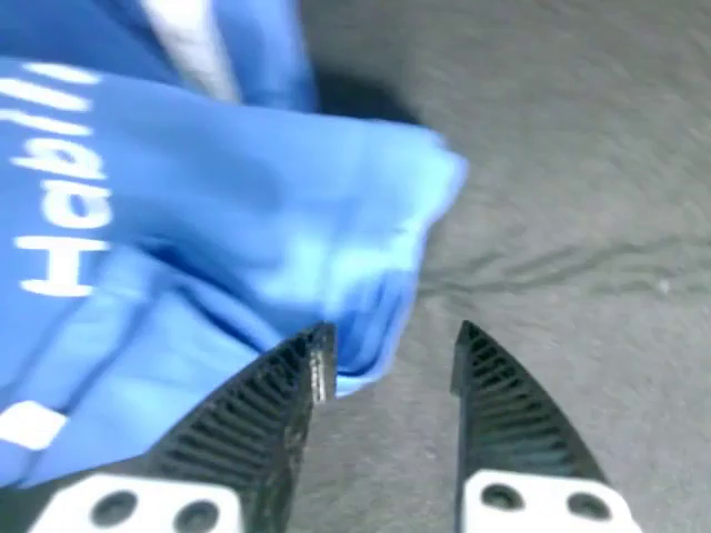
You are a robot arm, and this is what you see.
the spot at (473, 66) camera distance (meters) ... 0.139
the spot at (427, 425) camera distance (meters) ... 0.194
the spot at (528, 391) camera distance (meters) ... 0.102
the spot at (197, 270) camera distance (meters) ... 0.150
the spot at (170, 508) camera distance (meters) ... 0.072
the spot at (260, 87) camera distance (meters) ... 0.143
